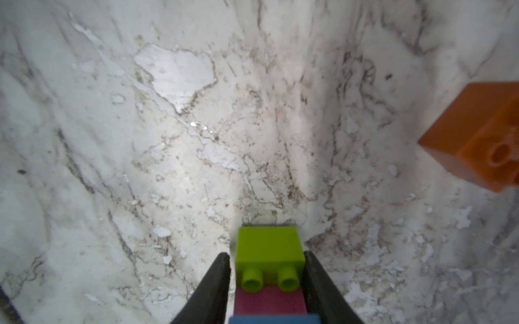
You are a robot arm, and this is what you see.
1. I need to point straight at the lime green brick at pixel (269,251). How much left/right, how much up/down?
3 mm right / 15 mm up.
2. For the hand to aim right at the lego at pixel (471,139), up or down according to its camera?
Up.
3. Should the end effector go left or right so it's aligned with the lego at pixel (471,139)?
Right.
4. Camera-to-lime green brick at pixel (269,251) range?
About 84 mm.
